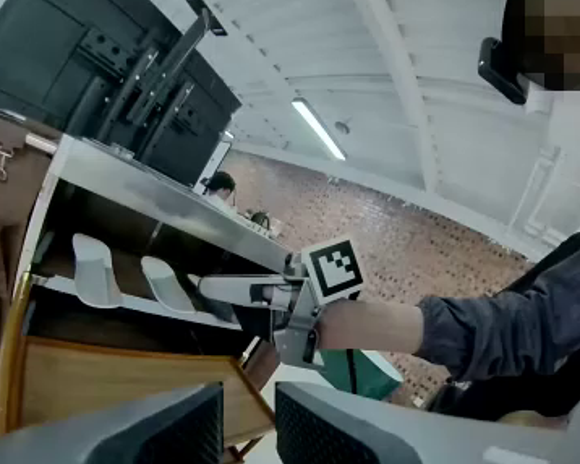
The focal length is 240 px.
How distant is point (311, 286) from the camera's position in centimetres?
25.6

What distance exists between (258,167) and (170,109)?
159.95 inches

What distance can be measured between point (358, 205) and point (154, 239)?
10.657 feet

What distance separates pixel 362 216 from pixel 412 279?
115.3 cm

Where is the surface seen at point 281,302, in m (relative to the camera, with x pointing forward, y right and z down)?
(0.262, -0.009, 0.077)

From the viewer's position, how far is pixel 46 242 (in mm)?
486

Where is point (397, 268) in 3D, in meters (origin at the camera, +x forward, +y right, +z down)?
(3.114, 1.416, 0.447)

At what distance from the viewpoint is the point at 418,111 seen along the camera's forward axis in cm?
224.9

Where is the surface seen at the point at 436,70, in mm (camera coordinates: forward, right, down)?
(1860, 1289, -1411)

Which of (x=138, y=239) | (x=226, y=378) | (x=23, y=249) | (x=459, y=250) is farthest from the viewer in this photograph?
(x=459, y=250)

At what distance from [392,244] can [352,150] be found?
1529 millimetres

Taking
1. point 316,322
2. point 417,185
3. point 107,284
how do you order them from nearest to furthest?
point 316,322, point 107,284, point 417,185

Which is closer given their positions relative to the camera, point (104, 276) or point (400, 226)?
point (104, 276)

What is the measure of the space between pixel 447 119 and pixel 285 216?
2713 millimetres

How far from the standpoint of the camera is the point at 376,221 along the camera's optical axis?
3497 millimetres

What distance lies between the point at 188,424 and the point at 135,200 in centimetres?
49.4

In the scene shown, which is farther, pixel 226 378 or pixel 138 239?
pixel 138 239

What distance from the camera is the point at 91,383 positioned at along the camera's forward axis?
0.35 metres

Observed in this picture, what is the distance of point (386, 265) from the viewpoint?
3197mm

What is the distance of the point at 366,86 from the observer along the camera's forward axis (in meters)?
2.54

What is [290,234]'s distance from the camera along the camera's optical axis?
4032 millimetres

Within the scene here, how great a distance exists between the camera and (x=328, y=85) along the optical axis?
2839 millimetres

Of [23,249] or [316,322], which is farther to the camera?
[23,249]
